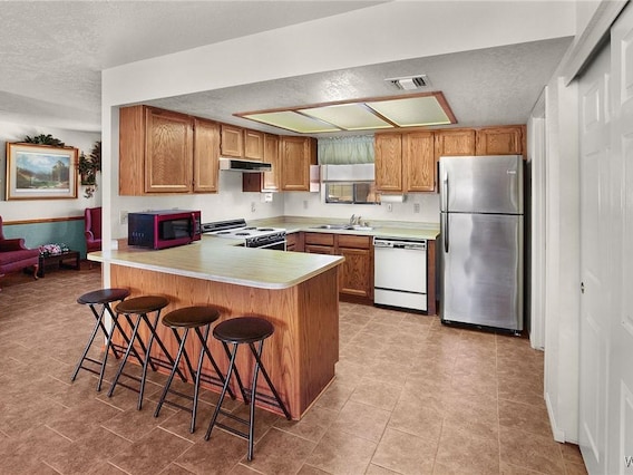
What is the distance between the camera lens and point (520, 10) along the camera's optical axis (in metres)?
1.89

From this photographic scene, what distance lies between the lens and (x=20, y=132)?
21.2ft

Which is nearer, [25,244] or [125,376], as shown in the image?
[125,376]

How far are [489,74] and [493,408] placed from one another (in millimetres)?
2178

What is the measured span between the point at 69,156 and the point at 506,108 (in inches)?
280

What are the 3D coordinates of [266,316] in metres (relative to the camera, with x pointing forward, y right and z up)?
(2.55, -0.33, -0.52)

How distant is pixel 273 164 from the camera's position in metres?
5.19

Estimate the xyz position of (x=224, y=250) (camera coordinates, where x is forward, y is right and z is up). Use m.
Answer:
(3.41, -0.81, -0.11)

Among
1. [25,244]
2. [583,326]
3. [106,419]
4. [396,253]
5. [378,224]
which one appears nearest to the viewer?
[583,326]

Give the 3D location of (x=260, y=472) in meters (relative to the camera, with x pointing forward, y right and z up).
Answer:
(1.95, -0.28, -1.19)

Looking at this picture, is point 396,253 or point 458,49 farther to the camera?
point 396,253

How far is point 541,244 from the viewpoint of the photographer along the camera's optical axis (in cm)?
328

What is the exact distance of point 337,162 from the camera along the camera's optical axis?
18.0 feet

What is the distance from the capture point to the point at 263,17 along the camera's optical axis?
239cm

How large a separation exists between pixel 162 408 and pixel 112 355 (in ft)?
3.80

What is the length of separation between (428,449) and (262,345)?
112 centimetres

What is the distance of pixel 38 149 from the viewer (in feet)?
21.5

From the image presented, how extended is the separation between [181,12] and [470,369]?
3.25m

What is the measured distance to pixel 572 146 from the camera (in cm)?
203

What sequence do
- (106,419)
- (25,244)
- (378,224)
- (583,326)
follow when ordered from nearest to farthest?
1. (583,326)
2. (106,419)
3. (378,224)
4. (25,244)

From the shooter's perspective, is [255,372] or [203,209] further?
[203,209]

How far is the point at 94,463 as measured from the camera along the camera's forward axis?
203cm

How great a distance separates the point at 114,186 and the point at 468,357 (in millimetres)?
3476
